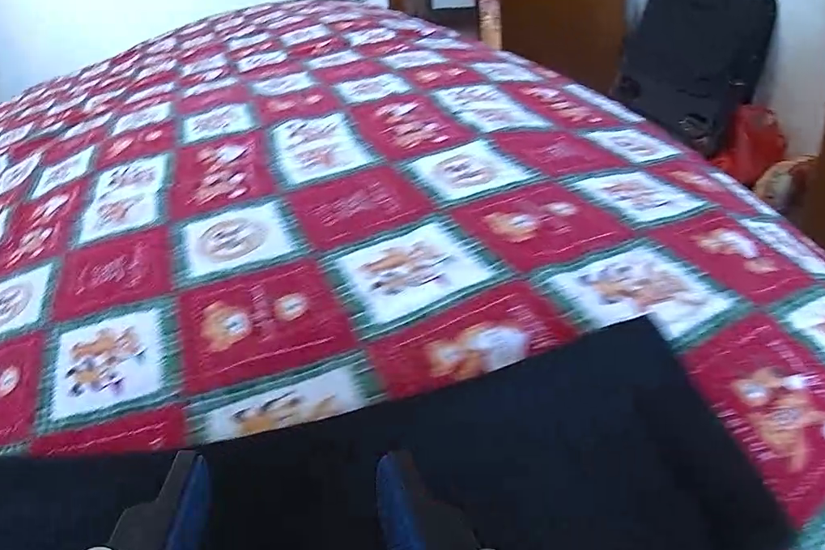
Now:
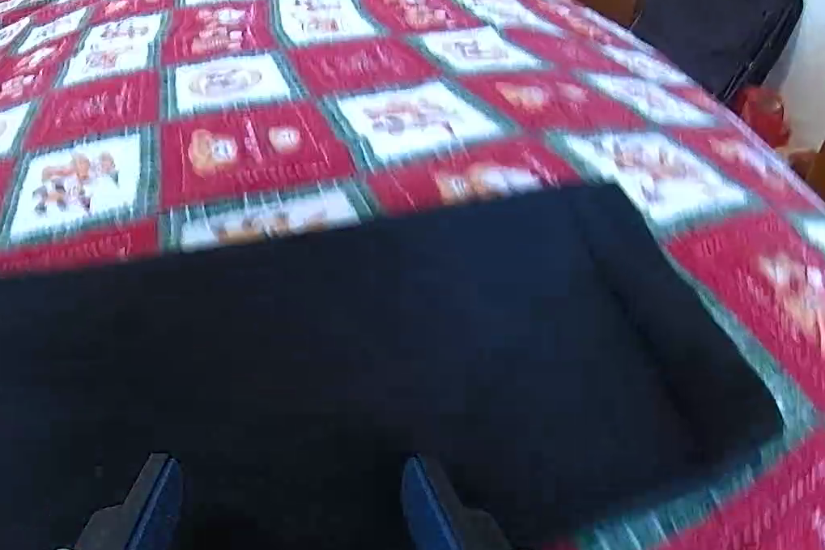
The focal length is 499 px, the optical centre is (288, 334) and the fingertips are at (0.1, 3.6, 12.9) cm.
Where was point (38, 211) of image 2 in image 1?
[74, 394]
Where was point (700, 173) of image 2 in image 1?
[683, 285]
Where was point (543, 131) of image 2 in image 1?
[532, 270]
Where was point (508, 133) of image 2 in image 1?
[498, 278]
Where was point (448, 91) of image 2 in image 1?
[441, 231]
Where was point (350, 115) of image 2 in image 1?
[350, 274]
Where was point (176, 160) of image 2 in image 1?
[195, 338]
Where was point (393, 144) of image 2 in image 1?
[392, 306]
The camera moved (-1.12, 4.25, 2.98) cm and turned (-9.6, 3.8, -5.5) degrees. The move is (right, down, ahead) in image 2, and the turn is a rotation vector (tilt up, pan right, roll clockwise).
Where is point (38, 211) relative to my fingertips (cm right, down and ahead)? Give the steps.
In image 1: (74, 394)
Lens distortion: too large to triangulate
Depth by eye ≈ 23.9 cm
Right of the camera ≈ -13.5 cm
Down from the camera ≈ -6.6 cm
Offset = (right, down, depth) − fingertips = (-13.5, -6.6, 23.9) − (0.1, 3.6, 12.9) = (-13.6, -10.2, 11.0) cm
If I closed now, would that point be between the fingertips? no
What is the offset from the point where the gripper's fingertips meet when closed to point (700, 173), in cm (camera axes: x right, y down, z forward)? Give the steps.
In image 1: (683, 285)
Lens distortion: too large to triangulate
Depth by eye ≈ 18.1 cm
Right of the camera ≈ 21.2 cm
Down from the camera ≈ -8.3 cm
Offset = (right, down, depth) − fingertips = (21.2, -8.3, 18.1) − (0.1, 3.6, 12.9) = (21.1, -11.9, 5.2) cm
If I closed now, would that point be between the fingertips? no
